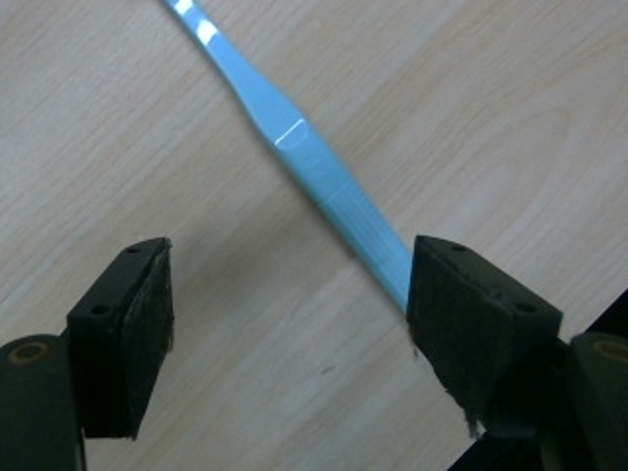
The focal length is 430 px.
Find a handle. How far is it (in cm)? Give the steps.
Position in the image: (313, 171)
Edge pixels: (279, 160), (316, 131)
Size in the image = sqrt((316 - 279)**2 + (160 - 131)**2) = 47 px
Physical size ~ 1.3 cm
Depth = focal length * physical size / size in the image = 430 * 1.3 / 47 = 11.9 cm
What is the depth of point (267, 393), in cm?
13.3
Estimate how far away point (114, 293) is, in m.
0.07
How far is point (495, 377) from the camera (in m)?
0.07
